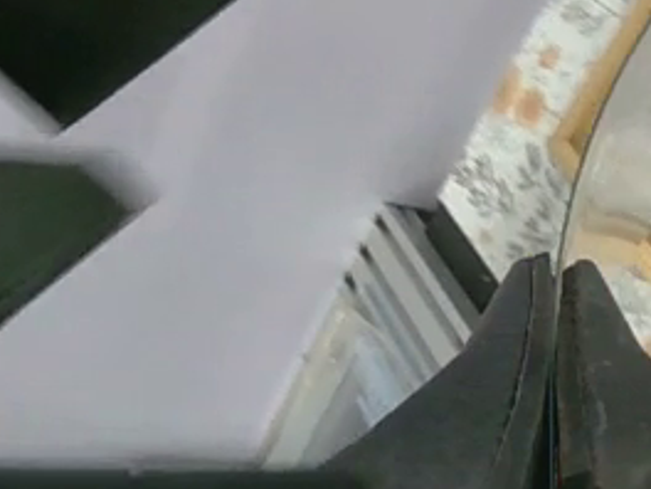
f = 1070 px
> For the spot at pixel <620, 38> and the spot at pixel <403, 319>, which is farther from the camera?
the spot at pixel <403, 319>
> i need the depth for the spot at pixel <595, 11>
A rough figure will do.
approximately 69 centimeters
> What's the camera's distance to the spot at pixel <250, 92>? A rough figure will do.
approximately 78 centimeters
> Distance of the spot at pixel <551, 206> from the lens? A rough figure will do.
approximately 70 centimeters
